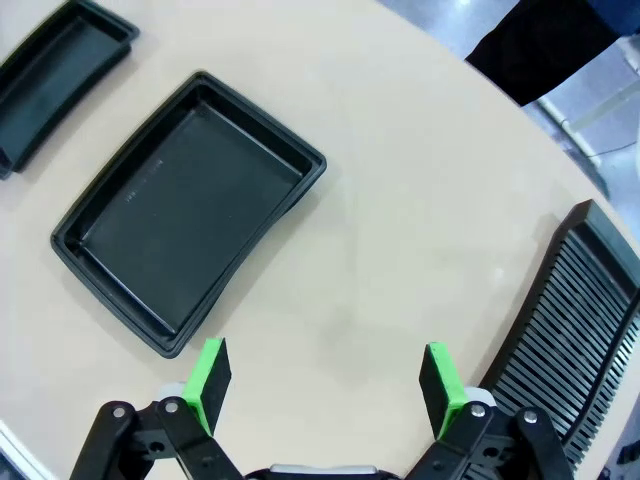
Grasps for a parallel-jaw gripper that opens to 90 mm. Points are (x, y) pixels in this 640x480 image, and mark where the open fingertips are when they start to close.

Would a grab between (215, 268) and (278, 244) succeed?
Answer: No

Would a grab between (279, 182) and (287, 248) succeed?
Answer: No

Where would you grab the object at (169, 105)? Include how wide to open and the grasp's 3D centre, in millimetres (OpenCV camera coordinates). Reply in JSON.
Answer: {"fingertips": [[220, 236], [273, 276]], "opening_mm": 51, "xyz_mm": [-55, 4, 268]}

